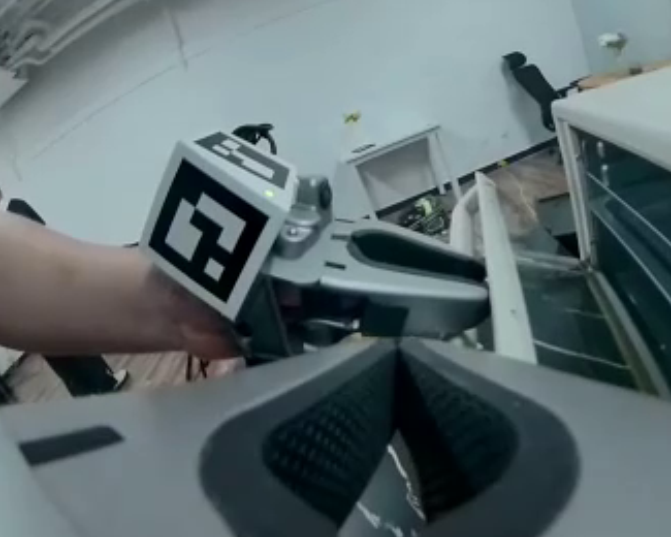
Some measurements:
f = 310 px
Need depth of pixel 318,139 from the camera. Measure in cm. 266.9 centimeters.
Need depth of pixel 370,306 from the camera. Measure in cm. 15.4 centimeters.
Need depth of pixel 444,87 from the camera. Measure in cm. 241.6 centimeters.
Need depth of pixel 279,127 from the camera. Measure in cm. 262.2 centimeters.
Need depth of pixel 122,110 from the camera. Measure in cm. 256.7 centimeters.
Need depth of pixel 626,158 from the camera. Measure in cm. 22.5 centimeters.
